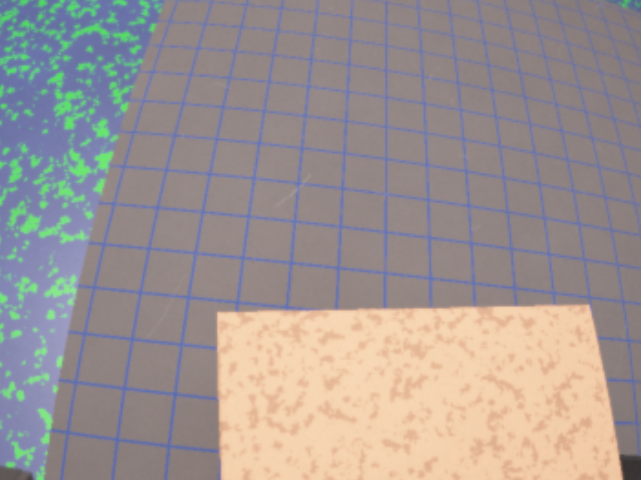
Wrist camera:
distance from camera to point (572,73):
33.4 cm
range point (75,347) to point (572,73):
31.5 cm
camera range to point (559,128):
30.9 cm
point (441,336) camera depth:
16.6 cm
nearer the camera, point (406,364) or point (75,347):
Point (406,364)
